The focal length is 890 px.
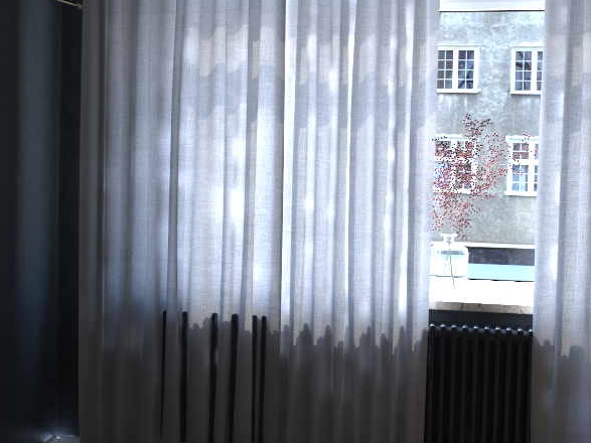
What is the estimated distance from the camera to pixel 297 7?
387 cm

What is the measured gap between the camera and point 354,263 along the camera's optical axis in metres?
3.83

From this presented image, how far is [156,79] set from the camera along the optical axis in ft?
13.1

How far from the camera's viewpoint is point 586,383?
3.68 metres

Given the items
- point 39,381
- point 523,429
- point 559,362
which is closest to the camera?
point 559,362

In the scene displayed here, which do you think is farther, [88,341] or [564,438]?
[88,341]

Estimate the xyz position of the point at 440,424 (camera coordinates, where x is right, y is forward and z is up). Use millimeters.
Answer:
(625, 3853, -874)

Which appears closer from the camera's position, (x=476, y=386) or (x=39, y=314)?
(x=476, y=386)

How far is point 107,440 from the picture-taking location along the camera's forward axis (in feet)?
13.7

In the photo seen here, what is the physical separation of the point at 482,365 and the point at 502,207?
0.75m

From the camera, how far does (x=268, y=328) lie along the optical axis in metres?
3.97

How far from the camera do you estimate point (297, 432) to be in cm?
396

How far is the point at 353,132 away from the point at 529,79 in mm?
905

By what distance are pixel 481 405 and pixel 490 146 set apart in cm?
118

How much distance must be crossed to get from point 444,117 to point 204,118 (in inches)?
43.9

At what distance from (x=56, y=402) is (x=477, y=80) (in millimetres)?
2535

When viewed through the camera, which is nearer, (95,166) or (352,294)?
(352,294)

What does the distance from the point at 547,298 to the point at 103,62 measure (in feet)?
7.25

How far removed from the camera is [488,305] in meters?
3.89

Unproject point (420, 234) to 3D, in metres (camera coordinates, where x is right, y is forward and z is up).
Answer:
(0.53, 3.79, -0.05)

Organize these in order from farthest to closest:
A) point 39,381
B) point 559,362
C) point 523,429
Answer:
point 39,381
point 523,429
point 559,362

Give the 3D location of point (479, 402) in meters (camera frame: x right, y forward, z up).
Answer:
(0.82, 3.97, -0.80)

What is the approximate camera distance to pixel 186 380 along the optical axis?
407cm
